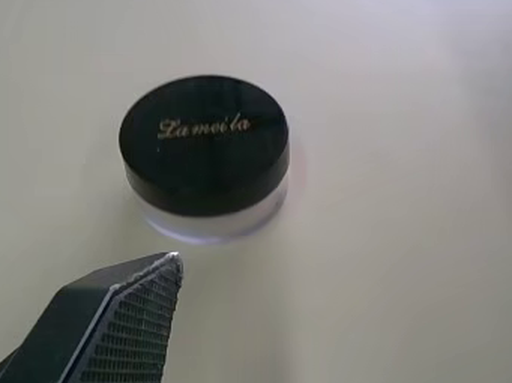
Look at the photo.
Find the true width of the compact. I need it in centimeters.
=> 5
From the camera, how far is the compact, in centimeters?
=> 18
